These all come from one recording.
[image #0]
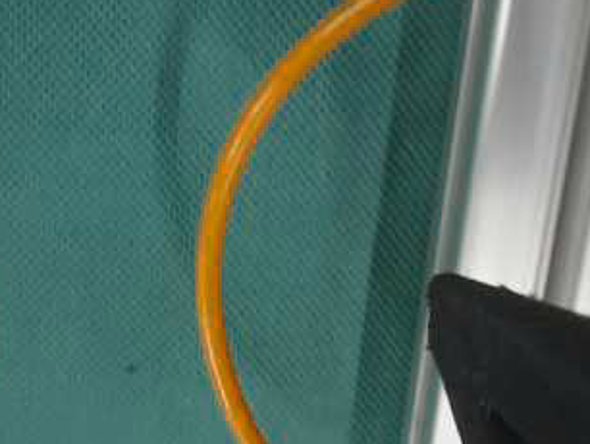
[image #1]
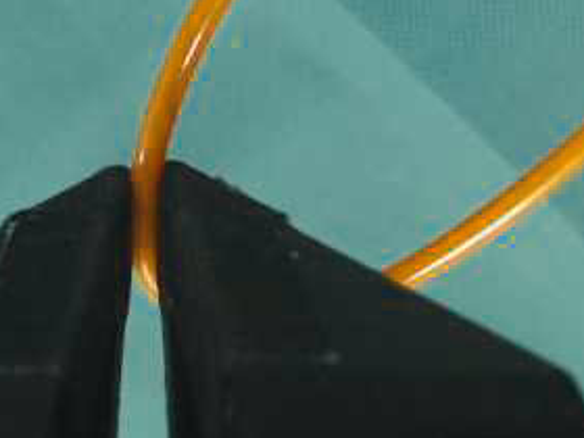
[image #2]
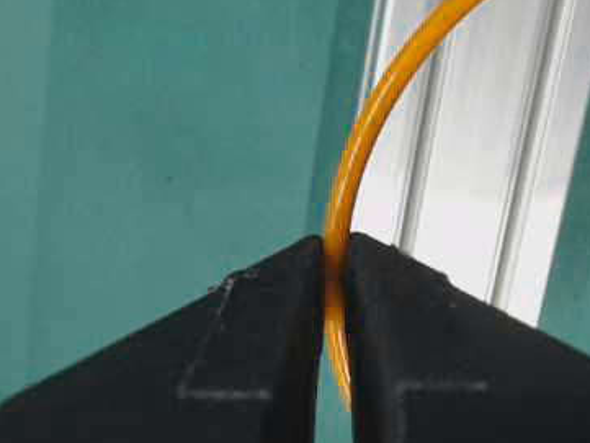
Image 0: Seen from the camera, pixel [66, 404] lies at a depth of 0.241 m.
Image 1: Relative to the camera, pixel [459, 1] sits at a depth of 0.271 m.
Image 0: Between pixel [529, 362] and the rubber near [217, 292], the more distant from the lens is the rubber near [217, 292].
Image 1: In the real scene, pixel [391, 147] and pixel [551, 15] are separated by 0.044 m, point to point.
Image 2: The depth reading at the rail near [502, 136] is 0.292 m.
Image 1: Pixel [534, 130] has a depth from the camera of 0.282 m.
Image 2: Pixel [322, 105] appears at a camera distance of 0.317 m.
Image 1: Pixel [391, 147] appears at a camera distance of 0.289 m.
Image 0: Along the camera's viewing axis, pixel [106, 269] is 0.232 m out.
